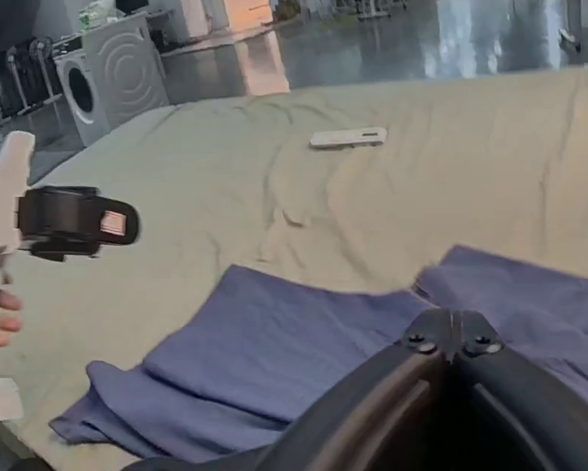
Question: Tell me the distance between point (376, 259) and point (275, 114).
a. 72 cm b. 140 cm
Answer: a.

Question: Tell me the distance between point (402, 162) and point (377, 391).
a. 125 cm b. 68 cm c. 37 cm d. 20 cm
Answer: b.

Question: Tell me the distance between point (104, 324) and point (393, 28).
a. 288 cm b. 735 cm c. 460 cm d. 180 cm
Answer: c.

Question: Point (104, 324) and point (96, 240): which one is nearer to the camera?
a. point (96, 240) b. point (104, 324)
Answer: a.

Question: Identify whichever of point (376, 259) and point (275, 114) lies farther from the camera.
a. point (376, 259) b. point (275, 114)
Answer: b.

